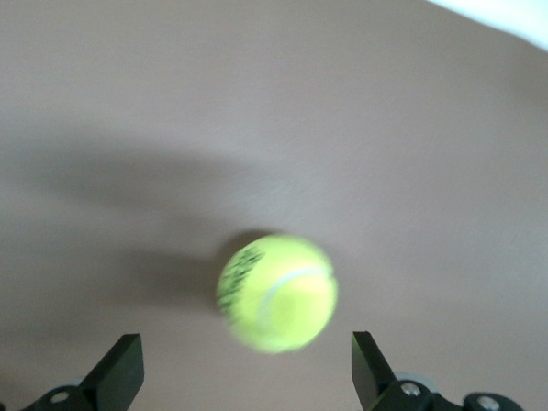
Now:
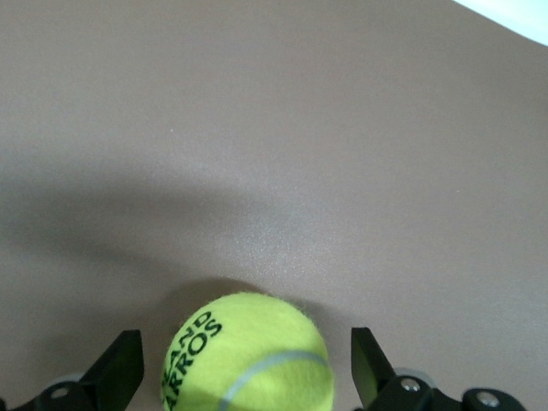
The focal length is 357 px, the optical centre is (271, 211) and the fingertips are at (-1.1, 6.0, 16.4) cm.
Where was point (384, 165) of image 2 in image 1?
[381, 139]
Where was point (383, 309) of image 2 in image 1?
[389, 251]
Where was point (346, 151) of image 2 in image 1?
[348, 128]
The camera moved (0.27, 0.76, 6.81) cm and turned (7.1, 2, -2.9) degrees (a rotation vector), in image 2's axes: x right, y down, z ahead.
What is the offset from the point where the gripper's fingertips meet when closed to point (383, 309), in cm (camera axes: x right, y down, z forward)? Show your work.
Match in image 1: (389, 251)
Lens distortion: small
Without the rotation = (389, 251) rotated by (-7.1, -2, 2.9) degrees = (375, 302)
Shift in x = 375 - 383 = -8 px, too small to triangulate
Depth by eye: about 19.3 cm
Right of the camera = (x - centre x) * depth / focal length = (383 - 271) * 19.3 / 357 = 6.1 cm
Down from the camera = (y - centre y) * depth / focal length = (309 - 211) * 19.3 / 357 = 5.3 cm
Offset = (right, down, depth) - fingertips = (6.1, 5.3, 19.3) - (-1.1, 6.0, 16.4) = (7.2, -0.7, 2.9) cm
Between the fingers? no
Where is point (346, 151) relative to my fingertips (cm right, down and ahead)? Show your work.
Match in image 1: (348, 128)
Lens distortion: small
Without the rotation = (348, 128) rotated by (-7.1, -2, 2.9) degrees = (337, 177)
Shift in y = 177 - 151 = 26 px
Pixels from centre = 177 - 211 = -34 px
Depth = (focal length * move down - pixels from centre * move ahead) / shift = (357 * 0.76 - (-34) * 6.81) / 26 = (271.32 - (-231.54)) / 26 = 502.86 / 26 = 19.3 cm
Right of the camera = (x - centre x) * depth / focal length = (346 - 271) * 19.3 / 357 = 4.1 cm
Down from the camera = (y - centre y) * depth / focal length = (151 - 211) * 19.3 / 357 = -3.2 cm
Offset = (right, down, depth) - fingertips = (4.1, -3.2, 19.3) - (-1.1, 6.0, 16.4) = (5.2, -9.2, 2.9) cm
Between the fingers? no
